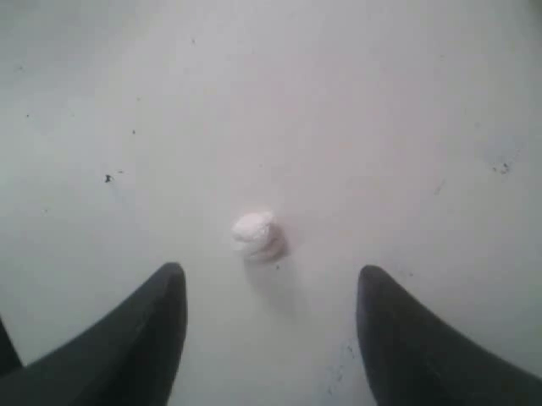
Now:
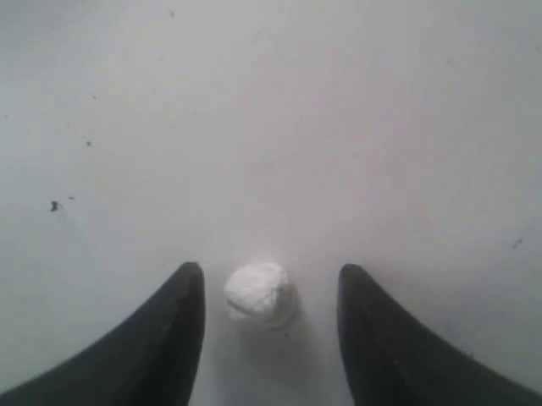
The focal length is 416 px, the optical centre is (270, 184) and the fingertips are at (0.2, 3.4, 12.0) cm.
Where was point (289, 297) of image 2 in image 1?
[278, 235]
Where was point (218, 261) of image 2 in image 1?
[226, 212]
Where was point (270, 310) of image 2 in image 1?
[264, 242]
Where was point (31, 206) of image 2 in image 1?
[90, 179]
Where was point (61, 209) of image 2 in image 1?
[112, 180]
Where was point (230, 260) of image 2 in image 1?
[234, 210]
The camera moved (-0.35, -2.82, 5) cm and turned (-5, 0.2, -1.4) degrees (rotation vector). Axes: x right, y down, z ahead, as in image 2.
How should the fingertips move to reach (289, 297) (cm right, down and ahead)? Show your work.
Same point in image 1: (278, 235)
Lens distortion: small
Corrected for the turn = (278, 235) rotated by (5, -0.2, 1.4) degrees = (276, 199)
Disparity in y = 199 − 297 = -98 px
Pixels from centre = 199 − 184 = 15 px
Depth = (focal length × move down − pixels from centre × move ahead) / disparity = (416 × (-2.82) − 15 × 5) / (-98) = (-1173.12 − 75) / (-98) = -1248.12 / (-98) = 12.7 cm
Right of the camera = (x − centre x) × depth / focal length = (289 − 270) × 12.7 / 416 = 0.6 cm
Down from the camera = (y − centre y) × depth / focal length = (297 − 184) × 12.7 / 416 = 3.4 cm
Offset = (right, down, depth) − fingertips = (0.6, 3.4, 12.7) − (0.2, 3.4, 12.0) = (0.4, 0.0, 0.7) cm
Between the fingers? maybe
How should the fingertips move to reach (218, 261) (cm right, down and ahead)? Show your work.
Same point in image 1: (226, 212)
Lens distortion: small
Corrected for the turn = (226, 212) rotated by (5, -0.2, 1.4) degrees = (224, 175)
Disparity in y = 175 − 261 = -86 px
Pixels from centre = 175 − 184 = -9 px
Depth = (focal length × move down − pixels from centre × move ahead) / disparity = (416 × (-2.82) − (-9) × 5) / (-86) = (-1173.12 − (-45)) / (-86) = -1128.12 / (-86) = 13.1 cm
Right of the camera = (x − centre x) × depth / focal length = (218 − 270) × 13.1 / 416 = -1.6 cm
Down from the camera = (y − centre y) × depth / focal length = (261 − 184) × 13.1 / 416 = 2.4 cm
Offset = (right, down, depth) − fingertips = (-1.6, 2.4, 13.1) − (0.2, 3.4, 12.0) = (-1.8, -1.0, 1.1) cm
Between the fingers? maybe
